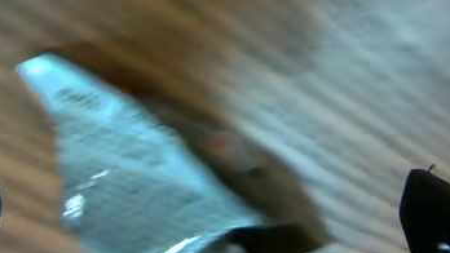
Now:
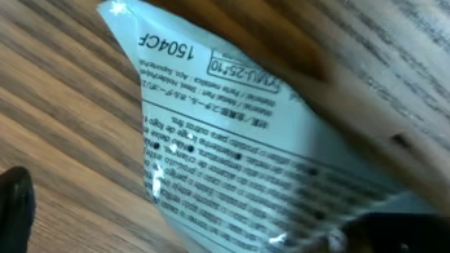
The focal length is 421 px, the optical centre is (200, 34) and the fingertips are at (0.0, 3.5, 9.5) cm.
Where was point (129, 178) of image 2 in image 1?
[46, 216]
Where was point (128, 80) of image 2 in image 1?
[43, 131]
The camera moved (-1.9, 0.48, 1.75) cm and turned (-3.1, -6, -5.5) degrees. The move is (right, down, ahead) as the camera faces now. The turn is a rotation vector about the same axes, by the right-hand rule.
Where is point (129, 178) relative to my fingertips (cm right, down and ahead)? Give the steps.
Match in image 1: (46, 216)
Lens distortion: small
With the camera's turn undone = (46, 216) rotated by (3.1, 6, 5.5) degrees = (82, 171)
Shift in x = 82 - 129 = -47 px
Pixels from centre = 82 - 200 = -118 px
Depth = (focal length * move right - pixels from centre * move ahead) / shift = (421 * (-1.9) - (-118) * 1.75) / (-47) = (-799.9 - (-206.5)) / (-47) = -593.4 / (-47) = 12.6 cm
Right of the camera = (x - centre x) * depth / focal length = (129 - 200) * 12.6 / 421 = -2.1 cm
Down from the camera = (y - centre y) * depth / focal length = (178 - 34) * 12.6 / 421 = 4.3 cm
From the fingertips = (right, down, depth) - fingertips = (-2.1, 4.3, 12.6) - (0.0, 3.5, 9.5) = (-2.1, 0.8, 3.1) cm
Between the fingers? no
